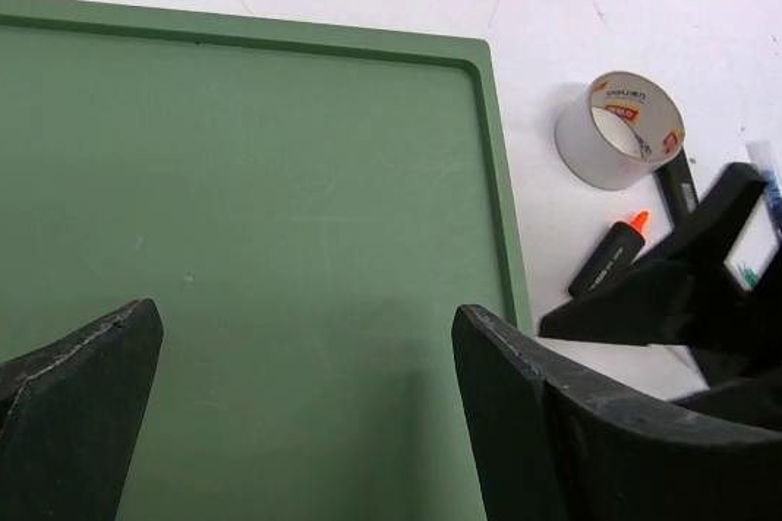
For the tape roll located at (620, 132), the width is 3.8 inches.
